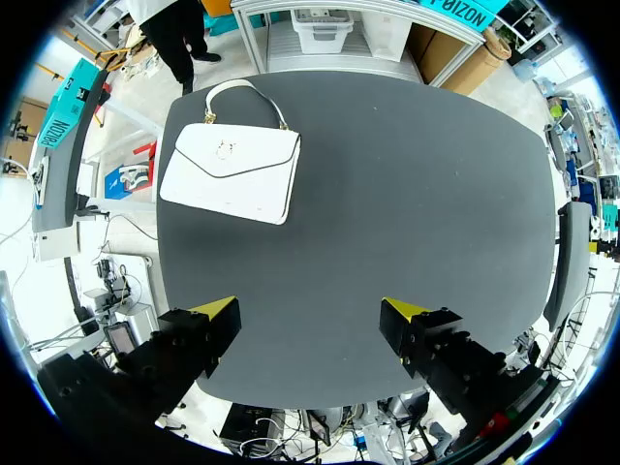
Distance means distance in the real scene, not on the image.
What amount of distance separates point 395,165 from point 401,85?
0.184m

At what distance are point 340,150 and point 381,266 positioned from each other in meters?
0.200

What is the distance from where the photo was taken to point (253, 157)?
0.251 meters

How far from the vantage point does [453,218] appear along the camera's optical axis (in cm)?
31.4

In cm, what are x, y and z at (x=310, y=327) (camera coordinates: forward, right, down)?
(32.3, 0.1, 16.6)

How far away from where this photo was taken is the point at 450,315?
69 millimetres

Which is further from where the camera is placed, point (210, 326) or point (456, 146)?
point (456, 146)

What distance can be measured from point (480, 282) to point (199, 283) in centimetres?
56.6

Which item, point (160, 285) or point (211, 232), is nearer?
point (211, 232)

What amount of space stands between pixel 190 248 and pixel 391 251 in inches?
13.59

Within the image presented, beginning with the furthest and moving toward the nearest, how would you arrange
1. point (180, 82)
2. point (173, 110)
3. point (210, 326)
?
point (180, 82)
point (173, 110)
point (210, 326)

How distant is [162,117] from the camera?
102.3 centimetres

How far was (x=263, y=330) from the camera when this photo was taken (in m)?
0.324

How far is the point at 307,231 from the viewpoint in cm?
31.6

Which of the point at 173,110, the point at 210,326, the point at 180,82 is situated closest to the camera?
the point at 210,326

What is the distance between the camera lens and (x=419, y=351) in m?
0.064

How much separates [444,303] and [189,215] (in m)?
0.504

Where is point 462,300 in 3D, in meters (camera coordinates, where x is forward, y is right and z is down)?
(0.321, 0.318, 0.146)

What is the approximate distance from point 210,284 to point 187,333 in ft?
0.956

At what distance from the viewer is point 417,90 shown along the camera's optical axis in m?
0.304

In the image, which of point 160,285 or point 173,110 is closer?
point 173,110

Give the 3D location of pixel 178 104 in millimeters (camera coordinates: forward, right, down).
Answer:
(306, -277, -268)

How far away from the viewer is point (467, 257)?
31.7 cm
